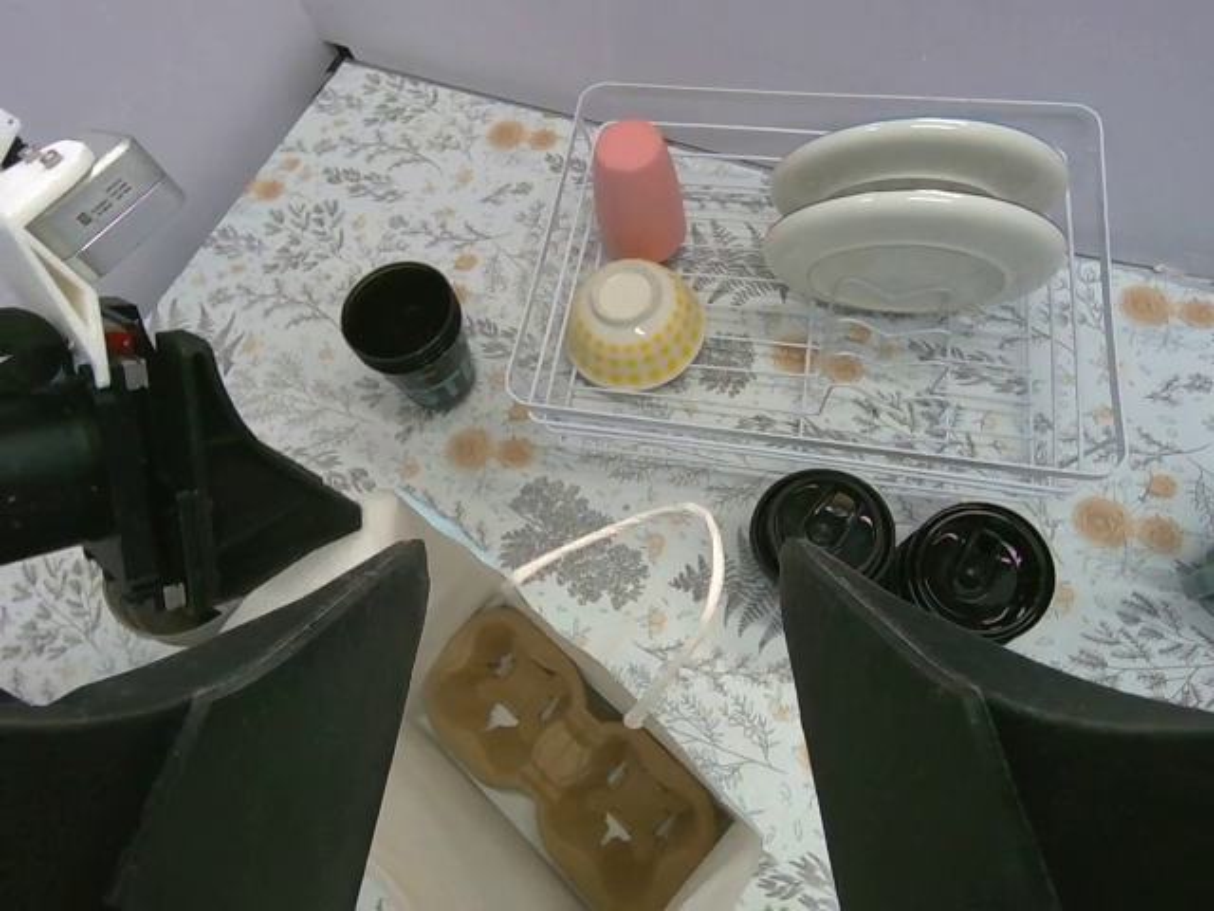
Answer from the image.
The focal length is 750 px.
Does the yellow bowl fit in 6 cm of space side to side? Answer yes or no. No
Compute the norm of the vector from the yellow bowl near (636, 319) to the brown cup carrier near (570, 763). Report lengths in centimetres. My estimate is 32.5 cm.
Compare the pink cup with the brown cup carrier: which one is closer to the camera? Closer: the brown cup carrier
